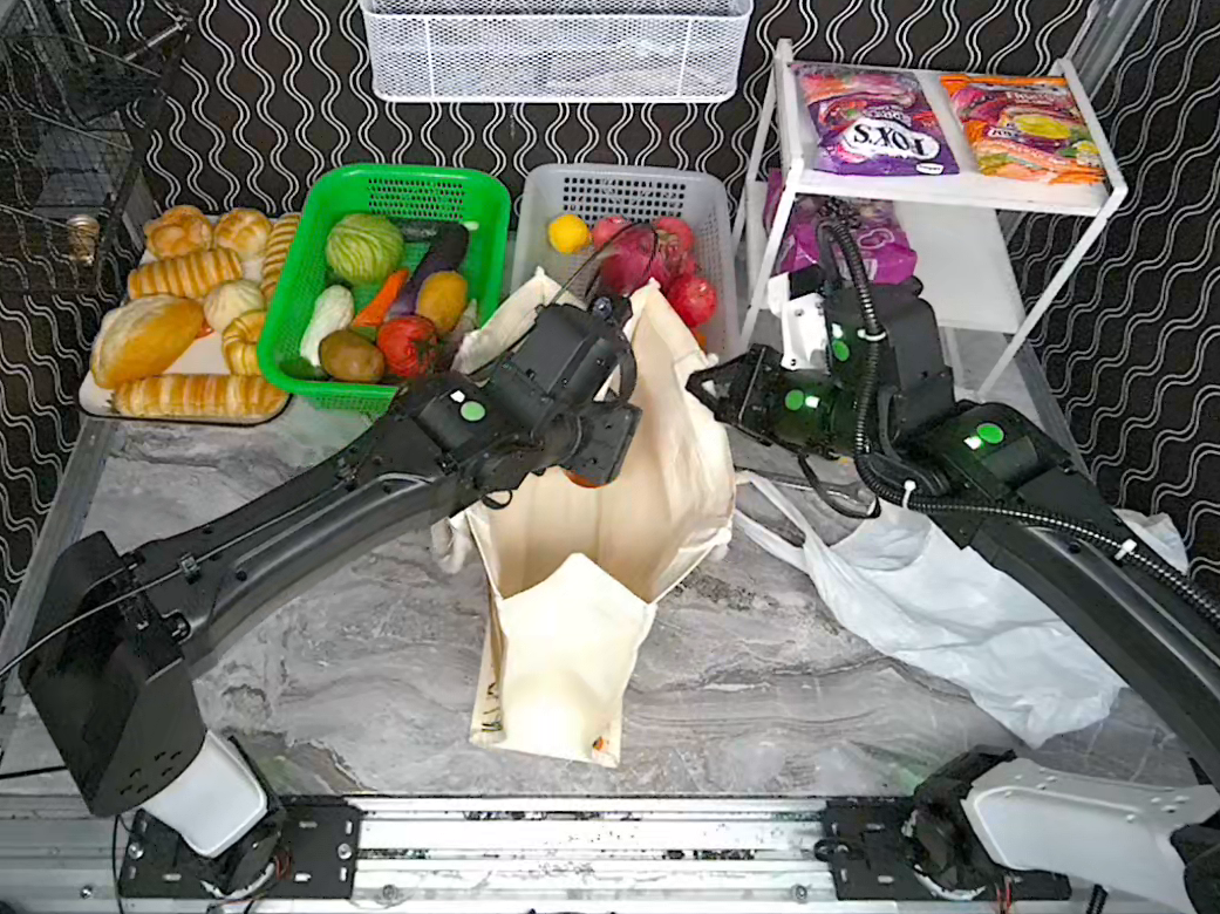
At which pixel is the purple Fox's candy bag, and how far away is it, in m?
(861, 121), 0.806 m
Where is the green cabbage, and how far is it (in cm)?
(360, 247), 110.1 cm
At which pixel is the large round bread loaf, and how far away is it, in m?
(133, 338), 1.040 m
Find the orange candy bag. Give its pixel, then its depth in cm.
(1021, 128), 81.0 cm
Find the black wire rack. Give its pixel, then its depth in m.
(35, 183), 0.940 m
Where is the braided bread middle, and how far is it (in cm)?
(177, 274), 113.0 cm
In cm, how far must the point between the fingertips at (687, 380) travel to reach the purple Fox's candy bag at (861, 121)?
29.4
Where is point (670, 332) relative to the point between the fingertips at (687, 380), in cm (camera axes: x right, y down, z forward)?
-1.0, -4.2, 2.7
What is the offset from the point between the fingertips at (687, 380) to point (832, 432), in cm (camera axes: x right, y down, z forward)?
7.7, 2.9, -14.1
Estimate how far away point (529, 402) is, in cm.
58.9
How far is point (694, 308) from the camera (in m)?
1.04
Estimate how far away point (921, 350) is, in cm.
56.2
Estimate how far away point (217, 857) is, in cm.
63.2
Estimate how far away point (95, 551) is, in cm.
44.7
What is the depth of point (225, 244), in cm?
117.6
